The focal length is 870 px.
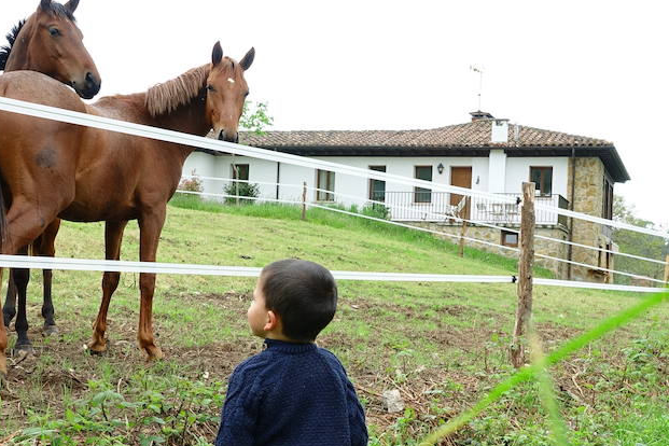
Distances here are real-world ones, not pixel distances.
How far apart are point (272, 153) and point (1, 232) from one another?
1791 millimetres

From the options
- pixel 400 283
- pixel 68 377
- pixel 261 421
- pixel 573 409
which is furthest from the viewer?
pixel 400 283

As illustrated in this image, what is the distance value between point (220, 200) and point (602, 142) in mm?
15759

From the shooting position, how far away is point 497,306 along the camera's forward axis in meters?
12.4

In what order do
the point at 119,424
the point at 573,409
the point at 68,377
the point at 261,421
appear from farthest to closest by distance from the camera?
the point at 573,409, the point at 68,377, the point at 119,424, the point at 261,421

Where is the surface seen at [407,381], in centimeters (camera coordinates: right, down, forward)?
(47, 103, 559)

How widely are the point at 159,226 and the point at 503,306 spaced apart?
7569 millimetres

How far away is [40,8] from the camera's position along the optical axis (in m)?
6.08

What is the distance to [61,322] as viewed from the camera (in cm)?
705

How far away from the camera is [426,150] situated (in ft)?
124

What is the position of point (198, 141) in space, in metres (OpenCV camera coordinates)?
(-0.85, -0.50, 5.55)

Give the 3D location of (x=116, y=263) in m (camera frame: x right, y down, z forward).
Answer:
(-1.16, 0.22, 4.69)

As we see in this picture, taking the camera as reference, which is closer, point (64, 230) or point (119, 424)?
point (119, 424)

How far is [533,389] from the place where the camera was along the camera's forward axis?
549 cm

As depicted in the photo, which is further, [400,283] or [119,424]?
[400,283]

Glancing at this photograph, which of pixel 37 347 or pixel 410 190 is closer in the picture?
pixel 37 347

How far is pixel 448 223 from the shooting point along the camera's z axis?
97.0ft

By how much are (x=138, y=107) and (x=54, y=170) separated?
1.55 metres

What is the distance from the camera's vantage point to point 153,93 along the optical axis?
6474 millimetres

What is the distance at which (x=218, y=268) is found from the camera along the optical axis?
4926 mm

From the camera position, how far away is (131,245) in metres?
14.7

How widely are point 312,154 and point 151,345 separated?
3548 centimetres

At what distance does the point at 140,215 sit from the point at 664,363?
4.68 m
